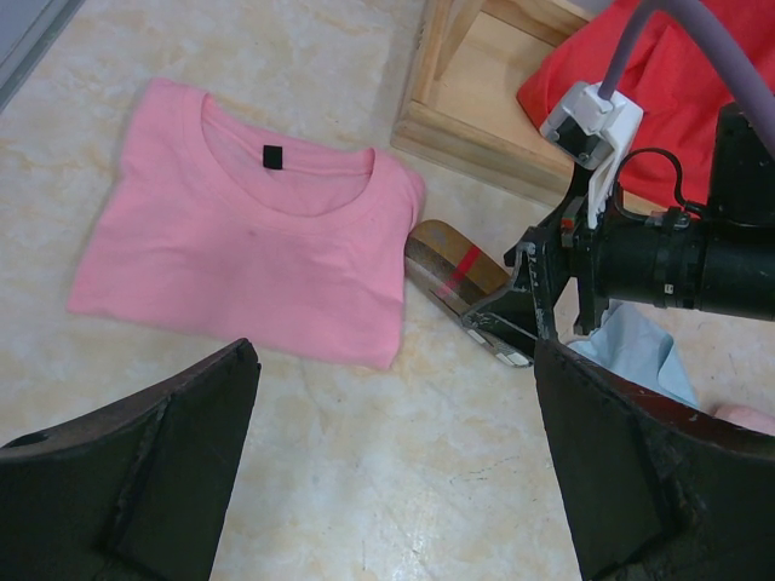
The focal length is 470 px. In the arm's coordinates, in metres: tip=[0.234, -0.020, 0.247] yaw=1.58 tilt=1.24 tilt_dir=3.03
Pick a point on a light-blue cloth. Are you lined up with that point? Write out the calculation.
Light-blue cloth: pixel (631, 345)
Spot straight below the gripper: (300, 416)
Offset right in the picture ≈ 0.318 m
Offset up in the picture ≈ 0.077 m
Picture right, in the arm's axes = (cos(yaw), sin(yaw)) = (cos(1.58), sin(1.58)) = (-0.009, 1.000)
Picture up, in the arm's axes = (-sin(yaw), cos(yaw)) = (-1.000, -0.009)
Move = offset right × picture right + offset up × picture up = 0.318 × (-0.009, 1.000) + 0.077 × (-1.000, -0.009) = (-0.080, 0.317) m
New position = tip + move = (0.234, -0.020) + (-0.080, 0.317) = (0.154, 0.297) m
Distance to move = √((-0.080)² + 0.317²) = 0.327 m
Lined up (within 0.02 m)? 0.327 ≥ 0.02, so no
